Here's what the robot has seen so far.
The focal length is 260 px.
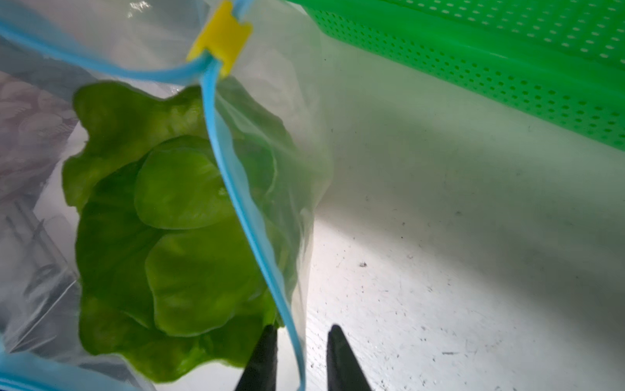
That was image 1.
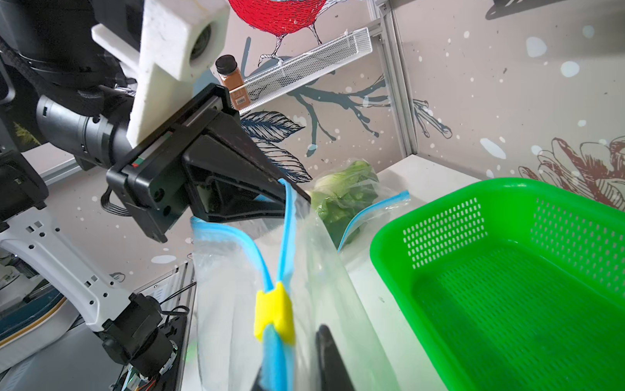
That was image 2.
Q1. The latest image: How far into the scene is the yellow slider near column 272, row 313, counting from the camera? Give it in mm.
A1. 77 mm.

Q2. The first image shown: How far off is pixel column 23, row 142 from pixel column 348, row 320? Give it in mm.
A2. 612 mm.

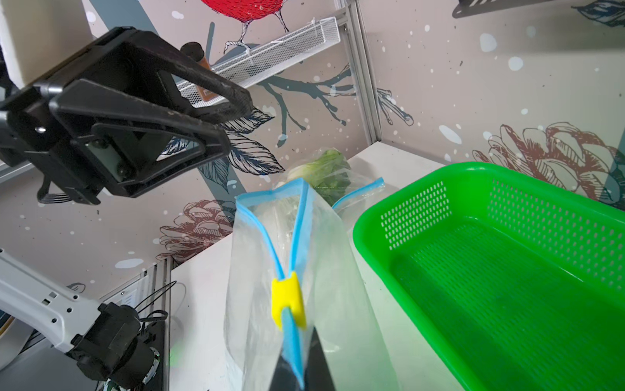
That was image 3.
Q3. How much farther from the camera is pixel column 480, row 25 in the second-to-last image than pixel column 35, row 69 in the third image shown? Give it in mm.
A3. 382 mm.

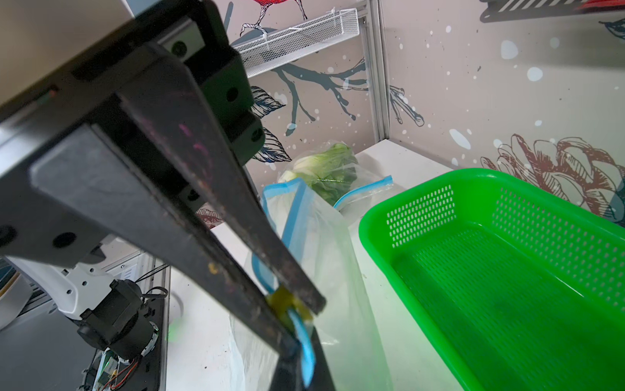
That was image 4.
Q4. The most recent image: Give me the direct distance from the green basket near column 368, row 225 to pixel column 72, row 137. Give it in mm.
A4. 418 mm.

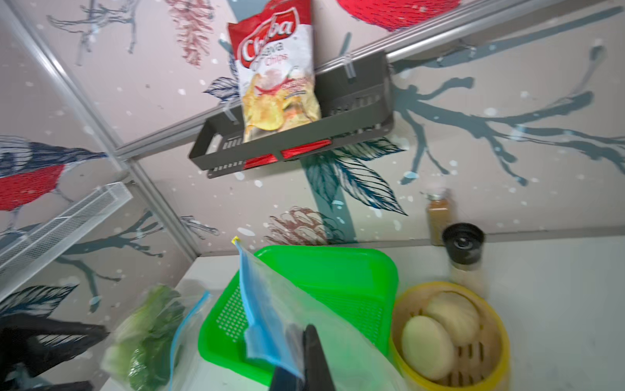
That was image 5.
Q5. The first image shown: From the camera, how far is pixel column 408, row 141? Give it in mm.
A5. 235 mm.

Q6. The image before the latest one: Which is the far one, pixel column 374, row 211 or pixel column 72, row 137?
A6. Pixel column 374, row 211.

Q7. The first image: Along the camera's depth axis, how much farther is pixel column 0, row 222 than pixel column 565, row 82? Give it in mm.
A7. 324 mm.

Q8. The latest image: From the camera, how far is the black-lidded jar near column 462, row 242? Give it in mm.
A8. 447 mm.

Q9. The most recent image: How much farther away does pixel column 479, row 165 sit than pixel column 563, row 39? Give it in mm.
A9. 141 mm.

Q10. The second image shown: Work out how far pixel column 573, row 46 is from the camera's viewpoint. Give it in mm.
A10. 409 mm.

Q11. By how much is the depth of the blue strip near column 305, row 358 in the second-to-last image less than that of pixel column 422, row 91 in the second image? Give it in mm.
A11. 653 mm.

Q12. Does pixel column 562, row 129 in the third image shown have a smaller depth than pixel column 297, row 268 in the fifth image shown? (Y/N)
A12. Y.

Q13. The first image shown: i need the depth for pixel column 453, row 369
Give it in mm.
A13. 197 mm.

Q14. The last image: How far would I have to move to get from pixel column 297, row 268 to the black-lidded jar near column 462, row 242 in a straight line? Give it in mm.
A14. 361 mm.

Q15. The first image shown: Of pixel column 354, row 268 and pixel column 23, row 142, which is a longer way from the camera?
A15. Pixel column 23, row 142.

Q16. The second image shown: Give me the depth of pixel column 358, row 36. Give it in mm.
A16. 622 mm.

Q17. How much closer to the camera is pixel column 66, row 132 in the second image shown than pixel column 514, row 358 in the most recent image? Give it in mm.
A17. 225 mm.

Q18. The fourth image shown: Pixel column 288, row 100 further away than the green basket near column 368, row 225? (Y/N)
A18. Y.

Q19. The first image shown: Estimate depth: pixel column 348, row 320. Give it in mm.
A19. 226 mm.

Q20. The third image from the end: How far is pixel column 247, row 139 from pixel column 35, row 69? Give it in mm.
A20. 605 mm.

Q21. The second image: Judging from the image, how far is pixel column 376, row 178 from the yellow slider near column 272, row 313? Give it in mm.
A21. 579 mm.

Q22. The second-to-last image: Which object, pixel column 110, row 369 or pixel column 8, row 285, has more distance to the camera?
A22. Pixel column 8, row 285.

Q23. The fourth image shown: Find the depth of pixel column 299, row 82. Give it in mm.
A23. 728 mm.

